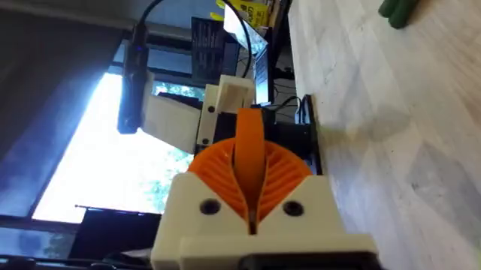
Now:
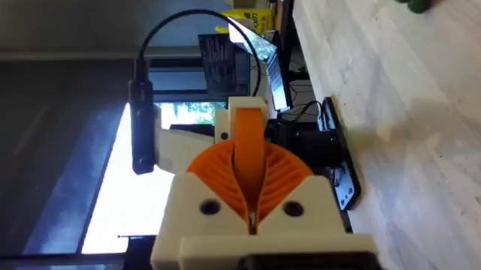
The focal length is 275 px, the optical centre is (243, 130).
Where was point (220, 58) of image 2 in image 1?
[210, 44]
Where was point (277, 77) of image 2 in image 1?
[263, 72]
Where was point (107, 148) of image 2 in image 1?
[76, 115]
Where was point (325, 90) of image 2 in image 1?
[306, 88]
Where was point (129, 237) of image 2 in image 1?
[87, 208]
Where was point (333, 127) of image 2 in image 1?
[308, 122]
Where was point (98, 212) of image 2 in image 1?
[56, 179]
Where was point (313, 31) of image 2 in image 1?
[305, 33]
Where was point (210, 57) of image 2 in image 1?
[200, 42]
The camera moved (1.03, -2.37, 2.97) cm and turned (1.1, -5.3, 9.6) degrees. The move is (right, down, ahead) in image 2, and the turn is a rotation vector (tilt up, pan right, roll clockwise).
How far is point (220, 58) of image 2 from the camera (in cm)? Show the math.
Match in image 1: (210, 44)
Lens distortion: small
Corrected for the turn = (210, 44) rotated by (-1.1, 5.3, -9.6) degrees = (222, 55)
Shift in y = 55 − 58 = -3 px, too small to triangulate
Depth by eye ≈ 170.3 cm
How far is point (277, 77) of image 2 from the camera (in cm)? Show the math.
Match in image 1: (263, 72)
Lens distortion: small
Corrected for the turn = (263, 72) rotated by (-1.1, 5.3, -9.6) degrees = (279, 72)
Shift in y = 72 − 77 = -5 px, too small to triangulate
Depth by eye ≈ 105.4 cm
